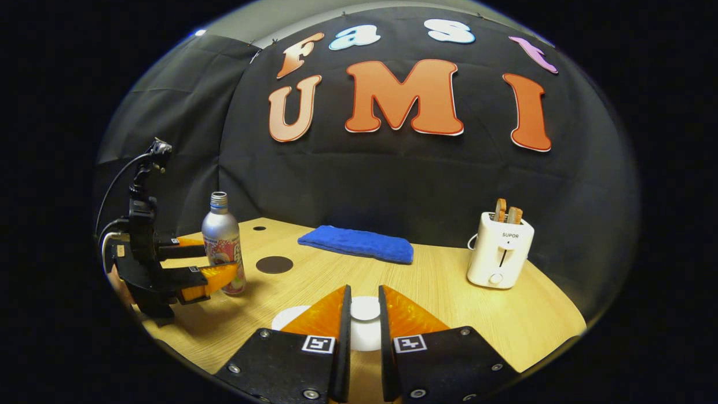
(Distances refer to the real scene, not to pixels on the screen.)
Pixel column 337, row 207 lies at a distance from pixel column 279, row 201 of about thirty centimetres.
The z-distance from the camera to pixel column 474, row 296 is twenty-seven centimetres.
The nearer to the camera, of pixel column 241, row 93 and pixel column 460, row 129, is pixel column 460, row 129.
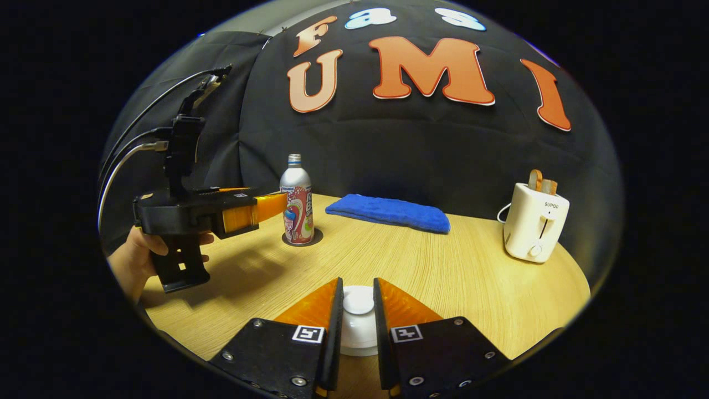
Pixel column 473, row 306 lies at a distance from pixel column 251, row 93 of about one hundred twenty-two centimetres.
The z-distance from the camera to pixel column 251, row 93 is sixty-six centimetres.
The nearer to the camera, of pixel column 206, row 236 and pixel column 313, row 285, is pixel column 206, row 236.
